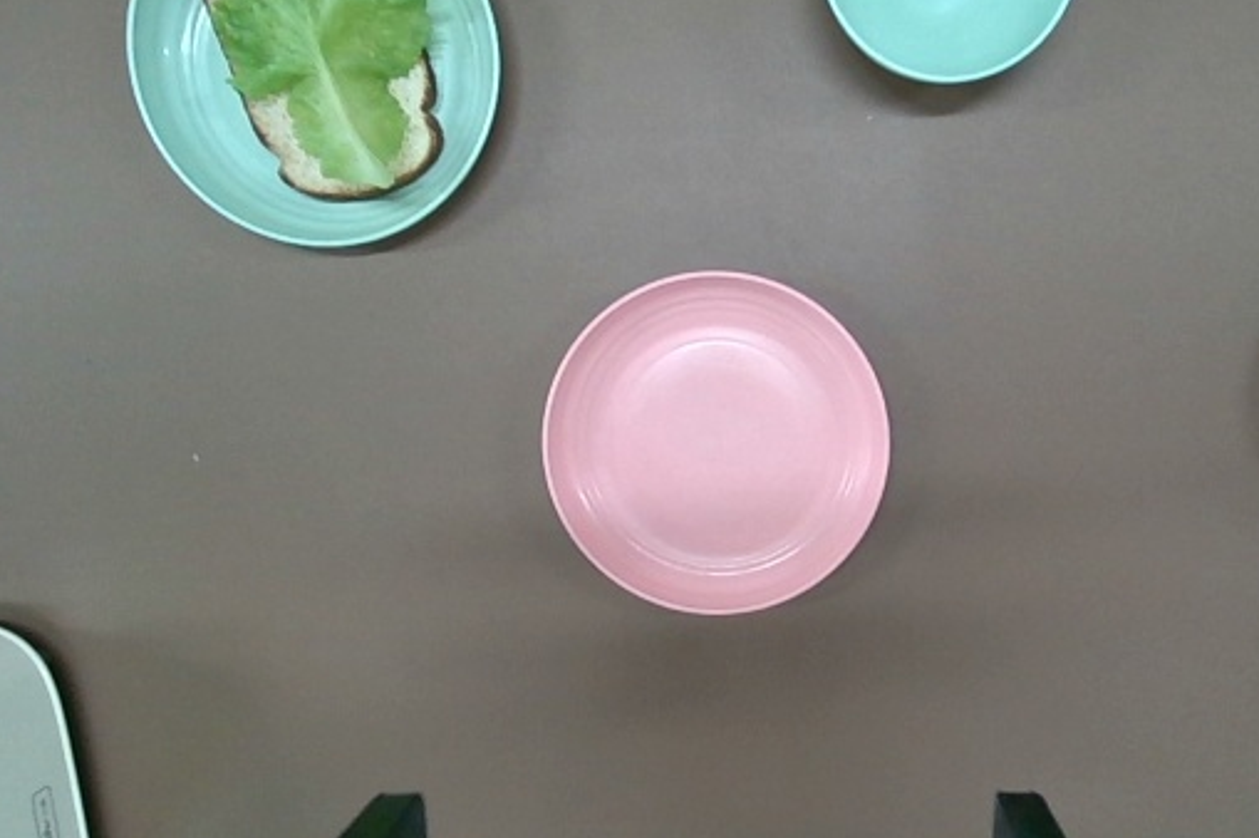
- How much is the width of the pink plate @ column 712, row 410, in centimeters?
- about 19.7 cm
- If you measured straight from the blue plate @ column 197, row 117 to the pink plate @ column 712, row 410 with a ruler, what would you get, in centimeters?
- about 33.1 cm
